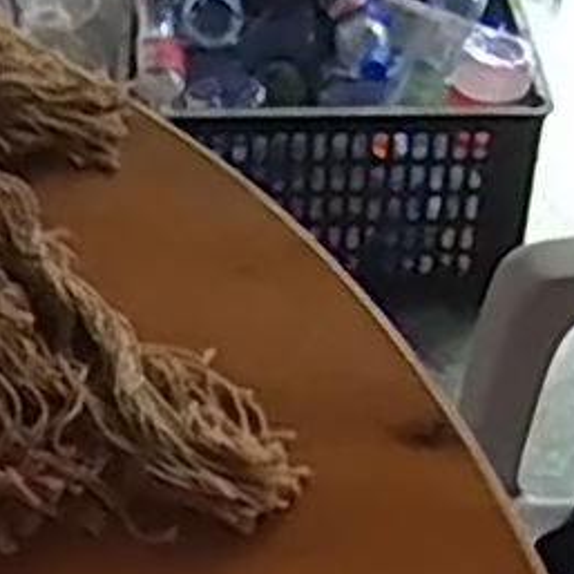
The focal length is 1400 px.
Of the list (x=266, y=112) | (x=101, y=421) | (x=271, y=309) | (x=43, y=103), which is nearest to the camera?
(x=101, y=421)

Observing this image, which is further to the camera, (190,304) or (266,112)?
(266,112)

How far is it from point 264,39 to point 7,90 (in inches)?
39.17

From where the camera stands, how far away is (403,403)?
603 mm

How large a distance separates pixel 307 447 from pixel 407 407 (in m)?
0.053

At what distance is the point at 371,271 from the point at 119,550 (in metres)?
1.275

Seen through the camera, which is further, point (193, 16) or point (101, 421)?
point (193, 16)

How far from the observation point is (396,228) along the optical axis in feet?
5.648

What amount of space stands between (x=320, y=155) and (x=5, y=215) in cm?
100.5

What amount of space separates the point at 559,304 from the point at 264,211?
27.3 cm

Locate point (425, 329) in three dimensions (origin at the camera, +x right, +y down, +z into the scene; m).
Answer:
(0.181, 0.055, 1.864)

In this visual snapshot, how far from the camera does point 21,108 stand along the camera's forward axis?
71.7cm

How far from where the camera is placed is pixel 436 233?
1.716 metres

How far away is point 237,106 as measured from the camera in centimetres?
160.9

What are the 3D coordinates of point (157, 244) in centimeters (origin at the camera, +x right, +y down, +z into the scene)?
(-6.3, -2.1, 68.0)

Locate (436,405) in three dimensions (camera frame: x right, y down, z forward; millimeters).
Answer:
(62, 49, 594)

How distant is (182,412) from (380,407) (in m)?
0.094

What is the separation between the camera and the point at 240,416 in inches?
22.77

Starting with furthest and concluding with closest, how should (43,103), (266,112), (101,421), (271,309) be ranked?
(266,112) > (43,103) > (271,309) > (101,421)

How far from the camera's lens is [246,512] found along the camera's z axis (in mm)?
542

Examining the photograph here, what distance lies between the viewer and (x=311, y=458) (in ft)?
1.870

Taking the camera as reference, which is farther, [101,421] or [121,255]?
[121,255]

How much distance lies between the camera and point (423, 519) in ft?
1.801
